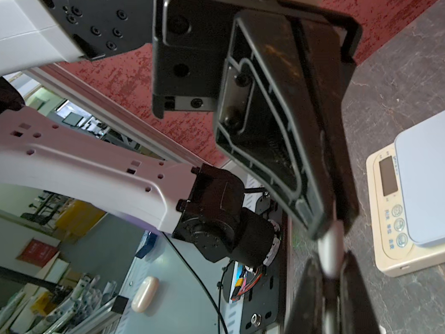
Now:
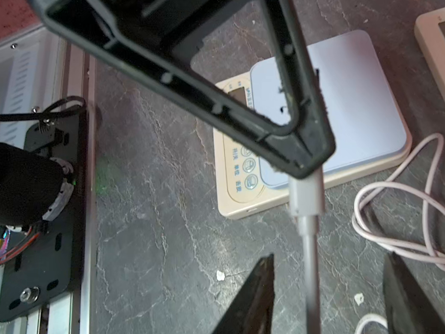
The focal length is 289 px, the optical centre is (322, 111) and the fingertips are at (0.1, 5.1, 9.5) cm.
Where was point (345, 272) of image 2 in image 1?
out of view
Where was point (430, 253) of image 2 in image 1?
out of view
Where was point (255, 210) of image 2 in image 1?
[409, 269]
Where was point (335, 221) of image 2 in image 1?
out of view
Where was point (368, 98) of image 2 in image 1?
out of view
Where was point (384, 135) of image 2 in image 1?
out of view
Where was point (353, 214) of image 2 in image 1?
out of view
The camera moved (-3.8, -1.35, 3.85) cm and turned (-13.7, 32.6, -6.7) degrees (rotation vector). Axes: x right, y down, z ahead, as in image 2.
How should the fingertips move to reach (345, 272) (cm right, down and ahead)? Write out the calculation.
Same point in image 1: out of view, so can't triangulate
Depth ≈ 22.7 cm
Right of the camera ≈ 1.8 cm
Down from the camera ≈ 11.8 cm
Offset = (right, down, depth) − fingertips = (1.8, 11.8, 22.7) − (0.1, 5.1, 9.5) = (1.7, 6.7, 13.2) cm
Between the fingers? no
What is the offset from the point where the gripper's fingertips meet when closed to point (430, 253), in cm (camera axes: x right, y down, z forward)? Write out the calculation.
Same point in image 1: out of view, so can't triangulate
Depth ≈ 21.1 cm
Right of the camera ≈ 7.9 cm
Down from the camera ≈ 9.7 cm
Offset = (right, down, depth) − fingertips = (7.9, 9.7, 21.1) − (0.1, 5.1, 9.5) = (7.8, 4.6, 11.6) cm
Between the fingers? no
